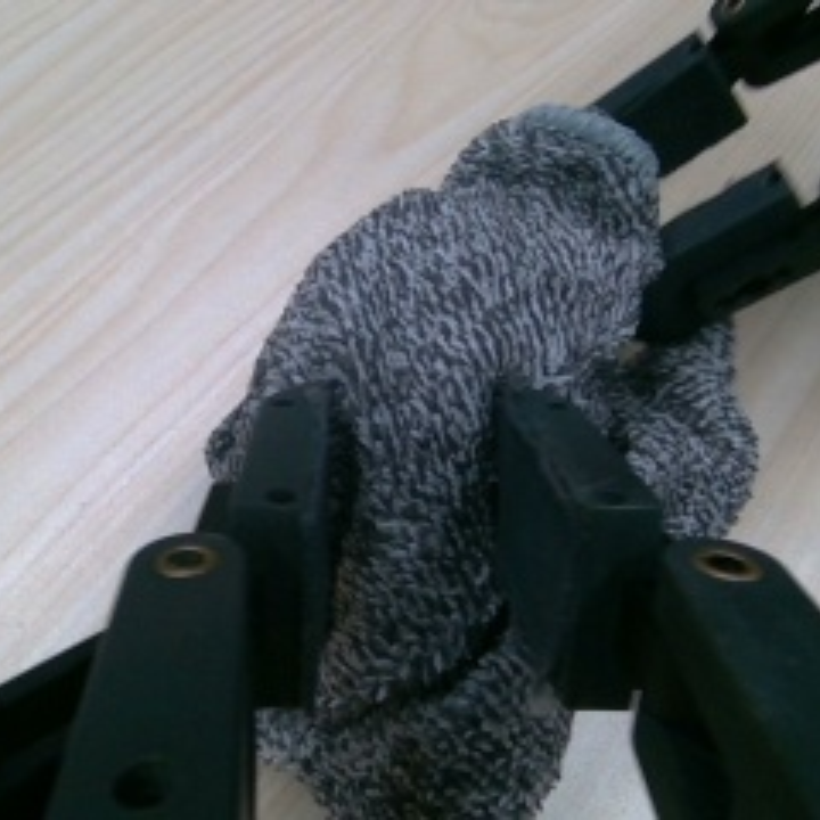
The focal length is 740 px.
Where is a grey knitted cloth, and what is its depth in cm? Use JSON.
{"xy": [473, 295], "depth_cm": 10.1}
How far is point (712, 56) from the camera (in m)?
0.149
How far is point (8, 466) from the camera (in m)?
0.176
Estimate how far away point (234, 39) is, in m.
0.251
